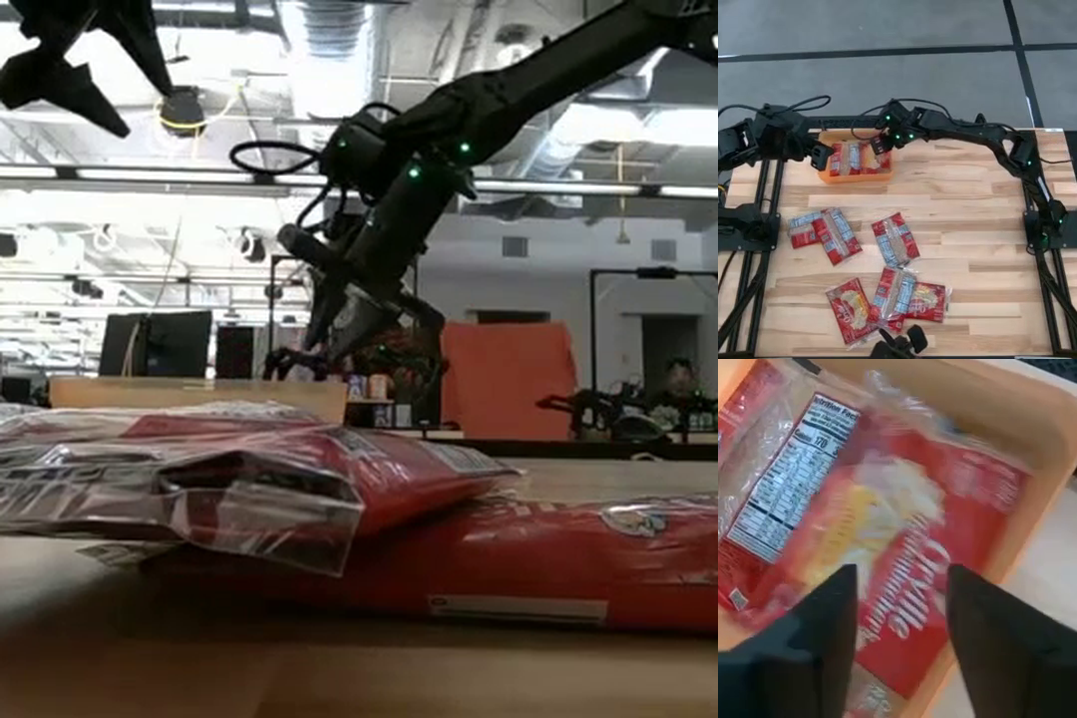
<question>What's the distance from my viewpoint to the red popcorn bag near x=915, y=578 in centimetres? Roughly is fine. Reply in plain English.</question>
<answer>The red popcorn bag near x=915, y=578 sits about 19 cm away.</answer>
